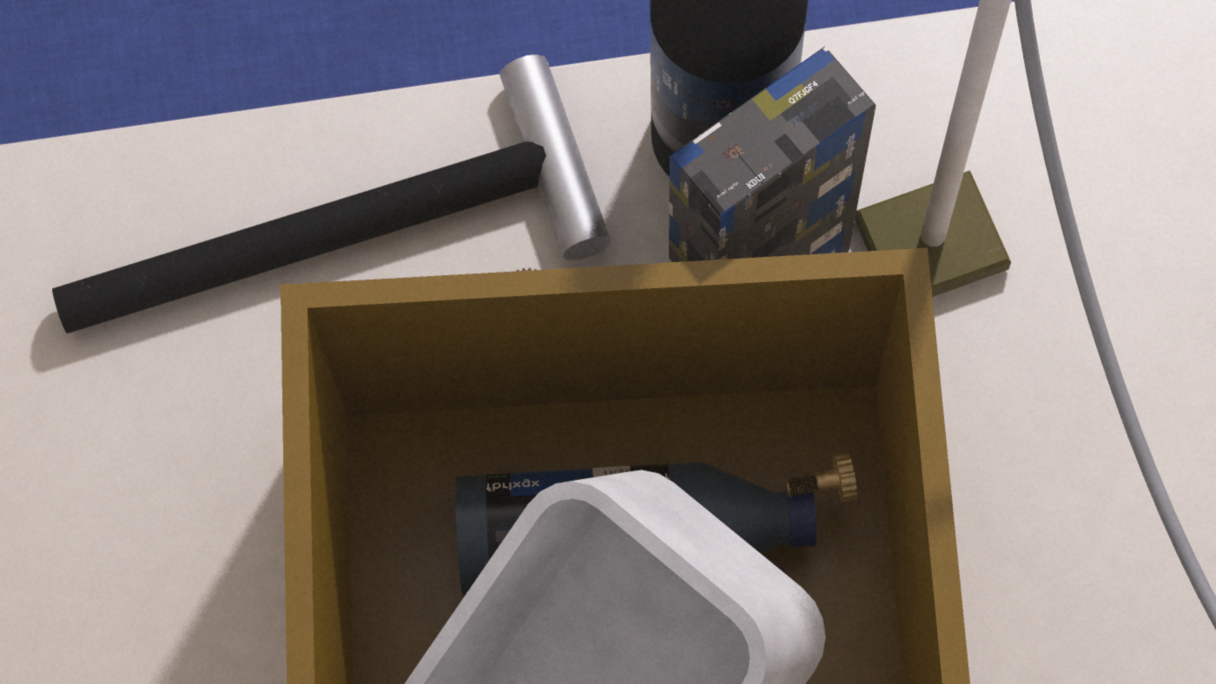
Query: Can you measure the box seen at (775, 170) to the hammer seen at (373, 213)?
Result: ~0.27 metres
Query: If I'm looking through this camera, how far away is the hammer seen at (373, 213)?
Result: ~1.43 metres
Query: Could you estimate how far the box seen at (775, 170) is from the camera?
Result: ~1.25 metres
